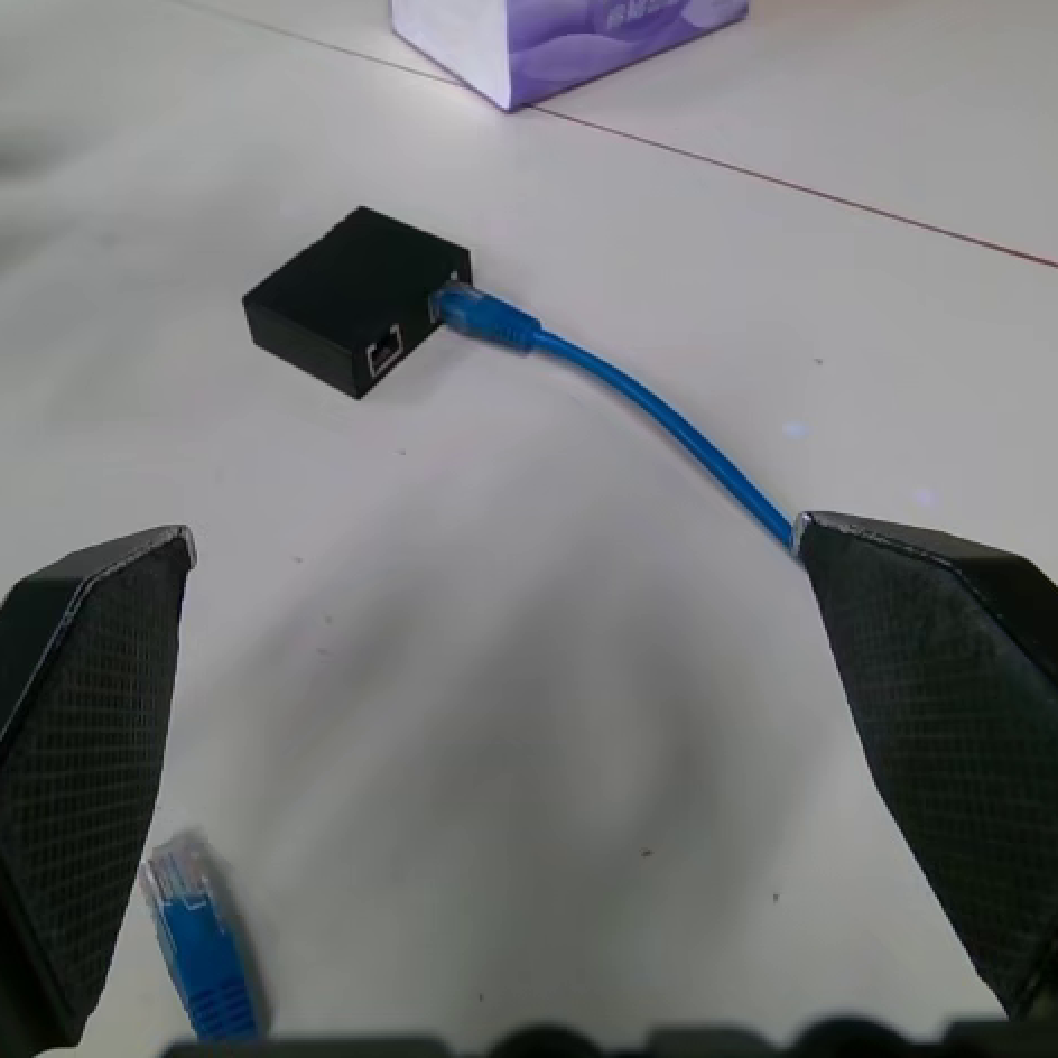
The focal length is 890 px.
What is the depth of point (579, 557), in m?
0.21
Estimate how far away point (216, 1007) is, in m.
0.15
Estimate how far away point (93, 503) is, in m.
0.23
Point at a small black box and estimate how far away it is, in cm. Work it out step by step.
Location: (341, 312)
Edge pixels: (288, 359), (429, 235)
Size in pixels = sqrt((429 - 288)**2 + (359 - 235)**2) = 188 px
Actual size ~ 5.7 cm
Distance = focal length * actual size / size in pixels = 890 * 5.7 / 188 = 27.0 cm
